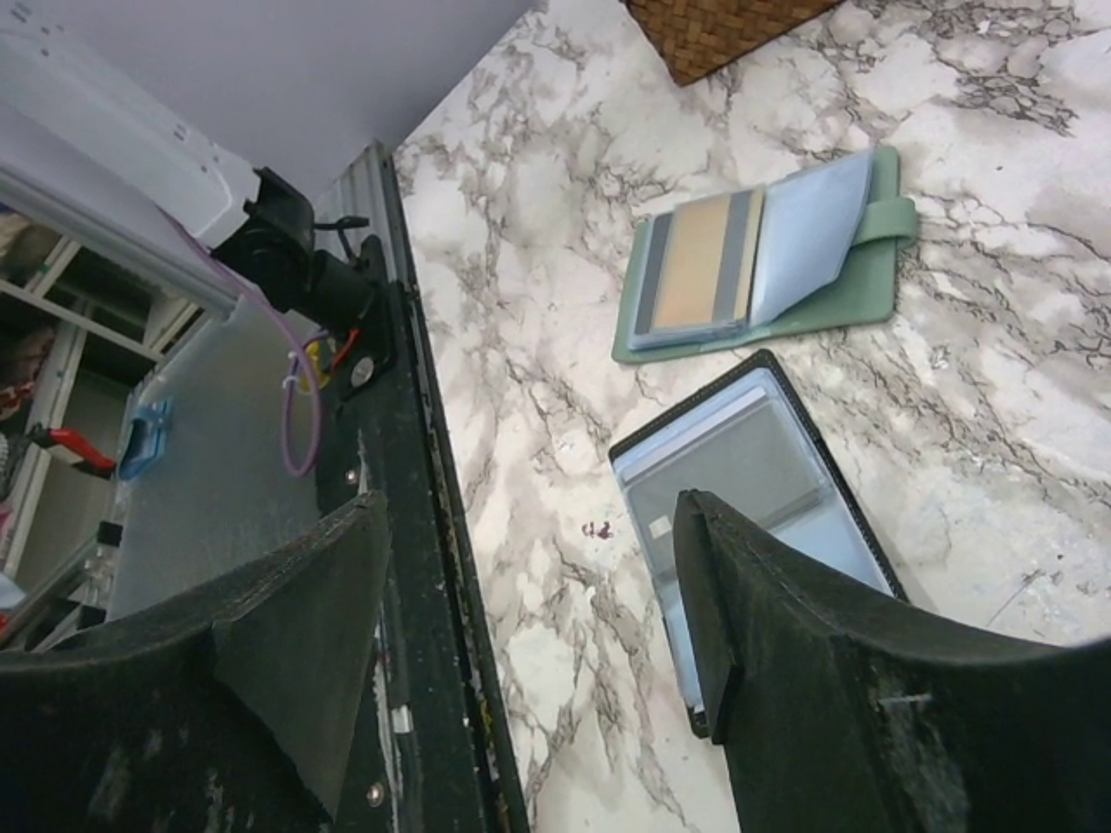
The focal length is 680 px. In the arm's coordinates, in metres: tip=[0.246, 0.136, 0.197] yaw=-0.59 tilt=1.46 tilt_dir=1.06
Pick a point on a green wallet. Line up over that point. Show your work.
Green wallet: pixel (861, 294)
Where the gripper would land: (823, 661)
Error right in the image ≈ 0.057 m
Error up in the image ≈ 0.159 m
Image right, in the arm's axes = (cos(yaw), sin(yaw)) = (cos(-0.59), sin(-0.59)) = (0.831, -0.556)
Image up, in the arm's axes = (-sin(yaw), cos(yaw)) = (0.556, 0.831)
Move = error right · image right + error up · image up = 0.057 · (0.831, -0.556) + 0.159 · (0.556, 0.831) = (0.136, 0.100) m
Goal = tip + move = (0.246, 0.136) + (0.136, 0.100) = (0.382, 0.236) m
Distance to move = √(0.136² + 0.100²) = 0.169 m
Lined up before moving (within 0.02 m)? 0.169 ≥ 0.02, so no
